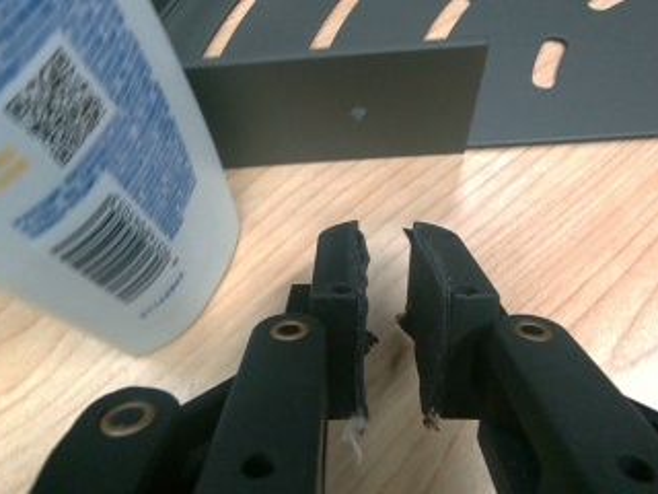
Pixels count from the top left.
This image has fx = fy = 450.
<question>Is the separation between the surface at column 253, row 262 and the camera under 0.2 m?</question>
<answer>Yes</answer>
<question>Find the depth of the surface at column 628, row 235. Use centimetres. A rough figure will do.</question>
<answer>12 cm</answer>
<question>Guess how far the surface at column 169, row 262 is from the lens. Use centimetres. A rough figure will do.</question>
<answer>10 cm</answer>
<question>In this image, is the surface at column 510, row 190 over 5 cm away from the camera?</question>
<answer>Yes</answer>
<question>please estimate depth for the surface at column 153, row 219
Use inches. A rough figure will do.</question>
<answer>4 in</answer>
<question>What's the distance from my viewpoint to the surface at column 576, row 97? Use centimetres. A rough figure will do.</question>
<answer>14 cm</answer>
